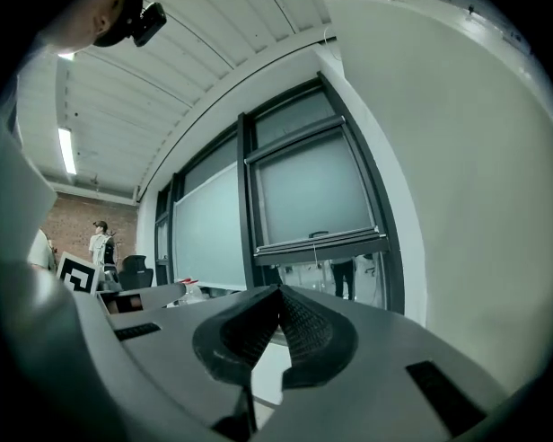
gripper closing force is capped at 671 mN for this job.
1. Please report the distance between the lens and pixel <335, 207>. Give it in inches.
32 in
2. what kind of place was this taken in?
an indoor office or lab-like room
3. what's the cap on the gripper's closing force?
the closing force is capped at 671 mN.
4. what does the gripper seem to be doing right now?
nothing clear, its jaws look empty
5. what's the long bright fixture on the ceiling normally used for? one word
lighting
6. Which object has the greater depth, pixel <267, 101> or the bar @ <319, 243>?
Pixel <267, 101>
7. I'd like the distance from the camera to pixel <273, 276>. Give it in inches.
40 in
